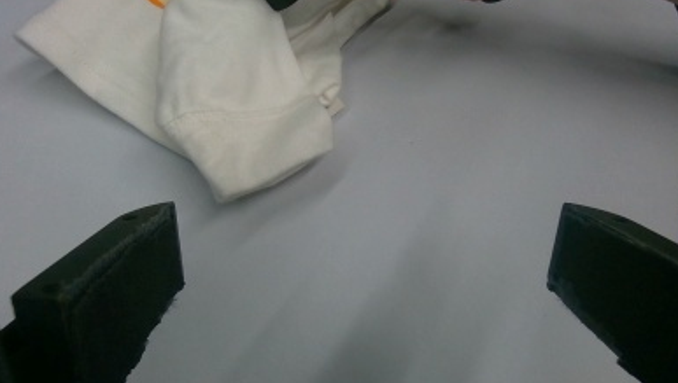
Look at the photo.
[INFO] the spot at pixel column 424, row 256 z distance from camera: 16.2 centimetres.
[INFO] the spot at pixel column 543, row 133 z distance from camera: 21.8 centimetres.
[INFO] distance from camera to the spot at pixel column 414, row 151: 19.5 centimetres.
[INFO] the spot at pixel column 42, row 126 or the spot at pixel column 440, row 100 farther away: The spot at pixel column 440, row 100.
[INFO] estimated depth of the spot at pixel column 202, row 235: 15.2 centimetres.
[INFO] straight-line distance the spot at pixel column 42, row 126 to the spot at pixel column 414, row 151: 17.6 centimetres.
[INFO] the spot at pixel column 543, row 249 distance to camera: 17.3 centimetres.
